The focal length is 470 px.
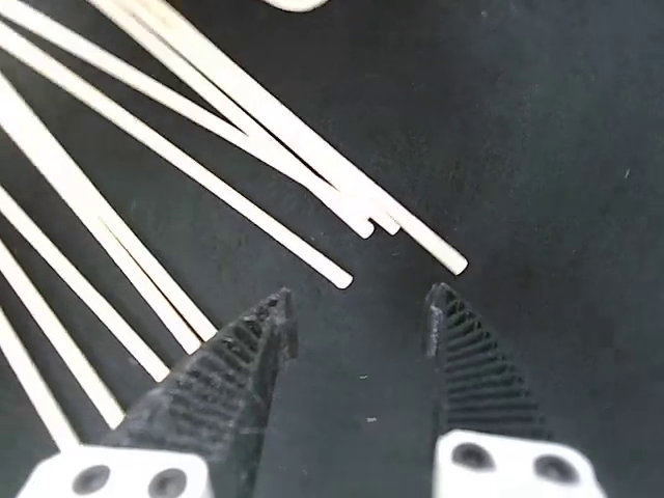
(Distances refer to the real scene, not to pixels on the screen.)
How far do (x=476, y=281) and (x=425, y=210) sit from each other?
0.125 feet

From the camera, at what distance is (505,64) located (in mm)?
199

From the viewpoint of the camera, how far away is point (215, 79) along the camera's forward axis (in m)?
0.187

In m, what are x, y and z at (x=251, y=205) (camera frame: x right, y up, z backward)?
(-0.030, 0.015, -0.192)

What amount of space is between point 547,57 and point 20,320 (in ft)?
0.788

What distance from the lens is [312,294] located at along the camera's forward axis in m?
0.196

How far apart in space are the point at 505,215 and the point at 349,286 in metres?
0.074

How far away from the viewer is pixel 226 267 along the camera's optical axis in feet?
0.630

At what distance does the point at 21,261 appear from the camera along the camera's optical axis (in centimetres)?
18.4

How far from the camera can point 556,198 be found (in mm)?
205

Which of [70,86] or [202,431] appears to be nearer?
[202,431]

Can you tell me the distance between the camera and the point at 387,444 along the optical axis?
0.665ft

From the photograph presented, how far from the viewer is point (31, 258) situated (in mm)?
184

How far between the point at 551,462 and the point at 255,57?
0.171 m

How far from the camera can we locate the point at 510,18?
0.650ft

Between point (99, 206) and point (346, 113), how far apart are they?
105 millimetres

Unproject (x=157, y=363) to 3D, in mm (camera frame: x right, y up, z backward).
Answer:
(-68, -49, -190)

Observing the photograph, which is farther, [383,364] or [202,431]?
[383,364]

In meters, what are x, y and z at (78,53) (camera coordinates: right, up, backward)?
(-0.096, 0.073, -0.183)

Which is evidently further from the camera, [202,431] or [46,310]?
[46,310]

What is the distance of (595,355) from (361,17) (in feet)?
0.582
